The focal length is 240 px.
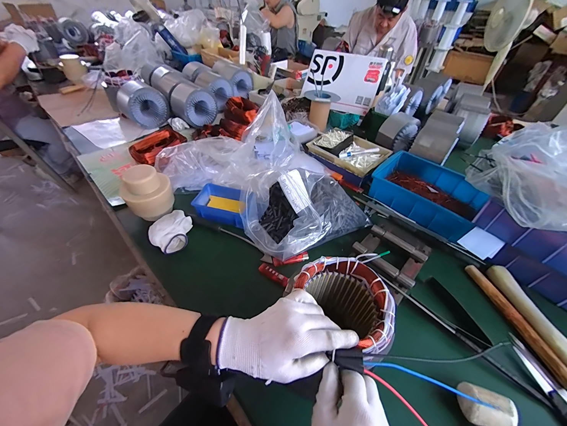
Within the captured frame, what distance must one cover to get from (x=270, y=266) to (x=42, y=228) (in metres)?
2.10

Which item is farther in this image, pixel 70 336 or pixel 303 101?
pixel 303 101

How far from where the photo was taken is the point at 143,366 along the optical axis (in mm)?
1086

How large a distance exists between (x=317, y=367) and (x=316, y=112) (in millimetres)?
1045

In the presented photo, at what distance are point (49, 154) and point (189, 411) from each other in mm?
2282

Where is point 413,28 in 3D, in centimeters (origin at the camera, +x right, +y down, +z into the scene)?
(96.4, -137.4, 177.6)

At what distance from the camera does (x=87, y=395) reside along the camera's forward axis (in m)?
1.00

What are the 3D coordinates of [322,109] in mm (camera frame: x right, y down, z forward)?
(176, -467, 1081)

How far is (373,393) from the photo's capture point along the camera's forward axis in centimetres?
25.2

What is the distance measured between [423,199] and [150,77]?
1.34 m

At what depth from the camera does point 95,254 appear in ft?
4.79

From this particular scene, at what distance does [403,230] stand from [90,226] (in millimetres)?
1943

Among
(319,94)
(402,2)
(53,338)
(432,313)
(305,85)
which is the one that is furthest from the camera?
(402,2)

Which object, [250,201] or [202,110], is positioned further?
[202,110]

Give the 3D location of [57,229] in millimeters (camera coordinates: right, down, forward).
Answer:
(-1637, 120, 1726)

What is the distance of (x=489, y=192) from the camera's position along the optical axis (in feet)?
1.65

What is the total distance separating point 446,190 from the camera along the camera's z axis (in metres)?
0.78

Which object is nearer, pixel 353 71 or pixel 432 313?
pixel 432 313

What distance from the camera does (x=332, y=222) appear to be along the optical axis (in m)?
0.59

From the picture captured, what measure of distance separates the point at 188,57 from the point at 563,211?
206.8cm

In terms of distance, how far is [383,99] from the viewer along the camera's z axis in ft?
3.13

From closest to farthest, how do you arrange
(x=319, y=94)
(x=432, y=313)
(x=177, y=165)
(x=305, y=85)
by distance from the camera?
(x=432, y=313), (x=177, y=165), (x=319, y=94), (x=305, y=85)

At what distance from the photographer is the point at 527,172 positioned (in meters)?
0.44
